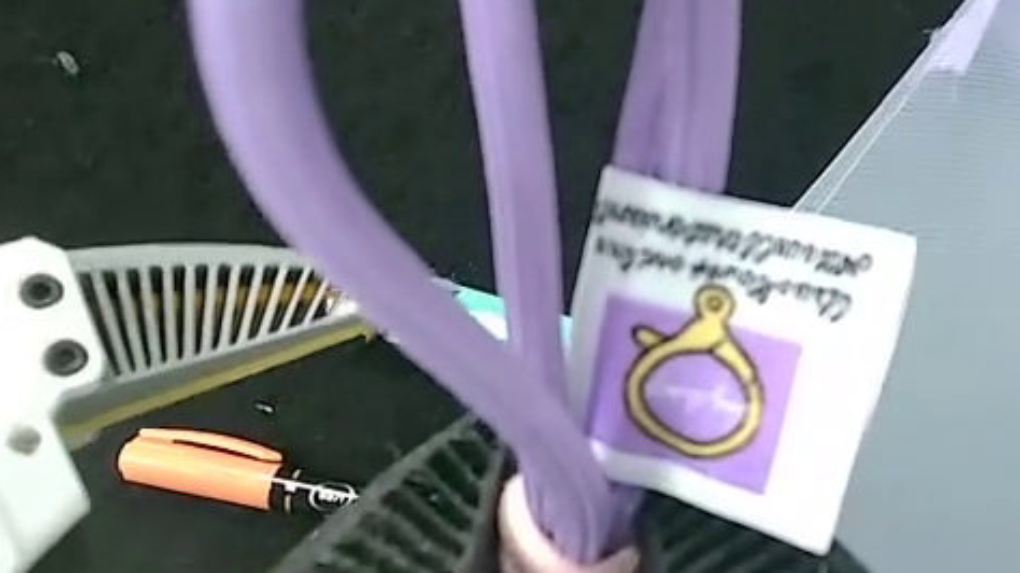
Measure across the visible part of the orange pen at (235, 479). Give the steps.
True size: about 1.7 cm
Edges: (231, 503), (244, 439)
Size in the image = sqrt((244 - 231)^2 + (503 - 439)^2) = 65 px
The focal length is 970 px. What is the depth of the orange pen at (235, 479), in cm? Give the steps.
Distance from the camera = focal length * true size / size in the image = 970 * 1.7 / 65 = 25.4 cm
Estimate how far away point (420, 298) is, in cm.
8.4
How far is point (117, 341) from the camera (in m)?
0.15
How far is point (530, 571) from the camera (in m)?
0.10
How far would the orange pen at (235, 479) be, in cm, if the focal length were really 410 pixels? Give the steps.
Distance from the camera = focal length * true size / size in the image = 410 * 1.7 / 65 = 10.7 cm
